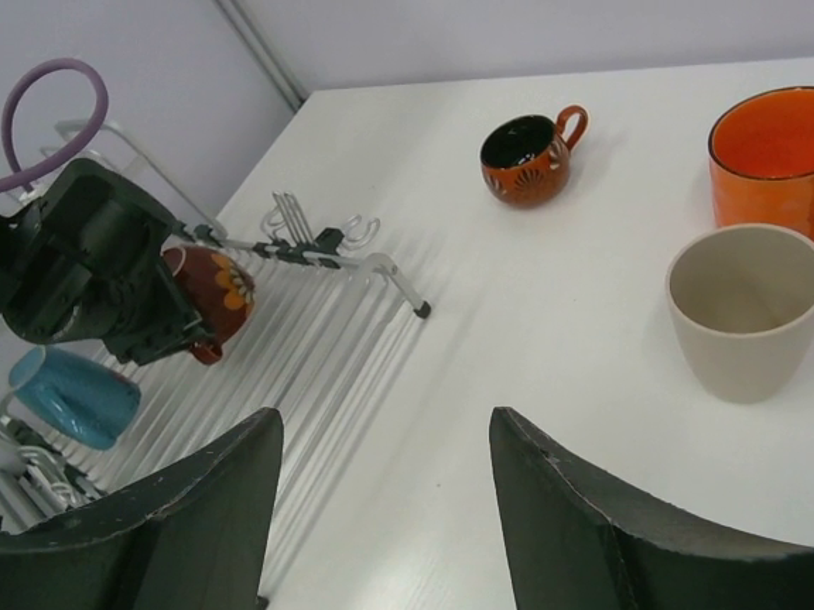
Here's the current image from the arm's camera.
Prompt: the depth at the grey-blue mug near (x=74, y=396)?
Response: 21.1 inches

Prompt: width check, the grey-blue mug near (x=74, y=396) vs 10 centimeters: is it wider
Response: Nope

